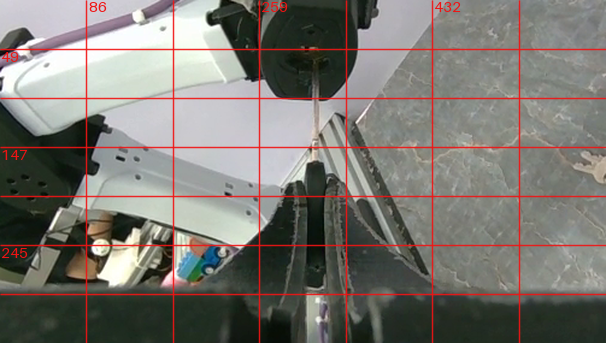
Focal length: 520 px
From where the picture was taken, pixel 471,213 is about fifty-three centimetres away.
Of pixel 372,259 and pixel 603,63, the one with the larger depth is pixel 603,63.
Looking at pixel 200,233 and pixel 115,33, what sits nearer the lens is pixel 115,33.
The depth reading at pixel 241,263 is nine centimetres.
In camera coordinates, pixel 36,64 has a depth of thirty-eight centimetres.
